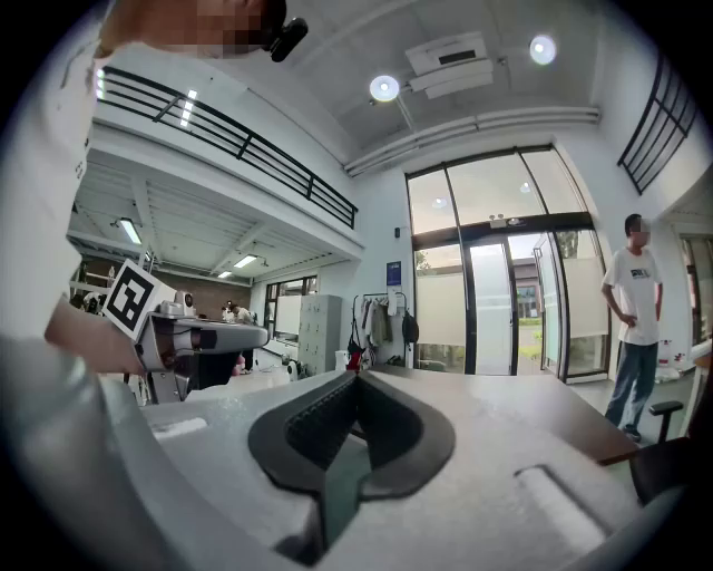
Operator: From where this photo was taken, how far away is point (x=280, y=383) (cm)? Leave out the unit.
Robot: 293.8
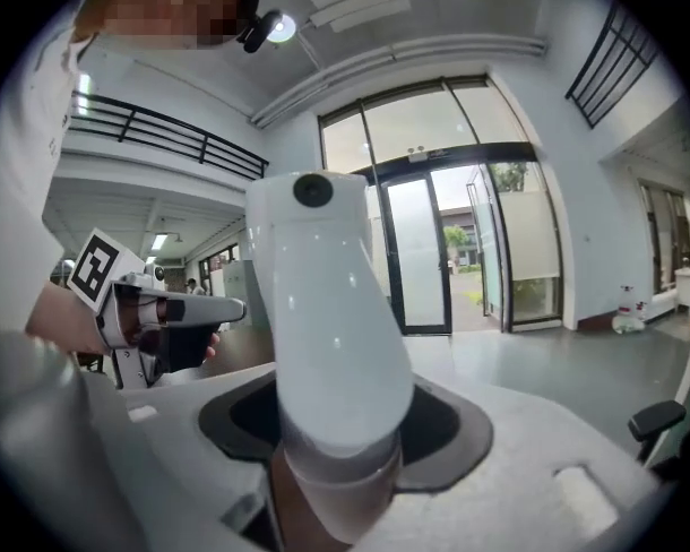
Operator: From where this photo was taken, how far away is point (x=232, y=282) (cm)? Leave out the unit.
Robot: 302.8
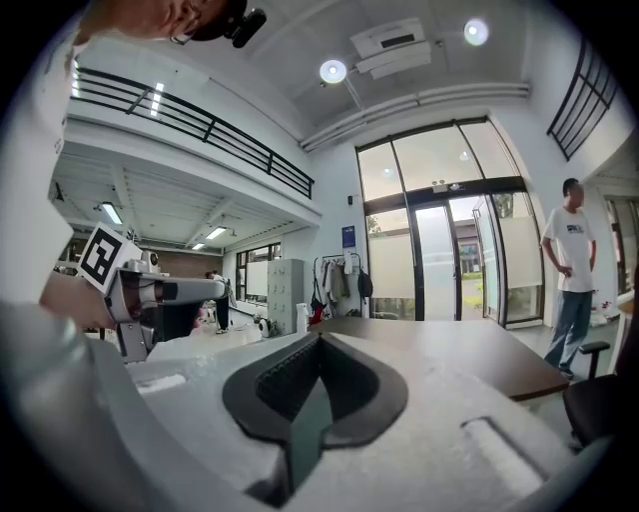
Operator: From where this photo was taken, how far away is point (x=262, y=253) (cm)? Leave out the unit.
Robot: 505.2
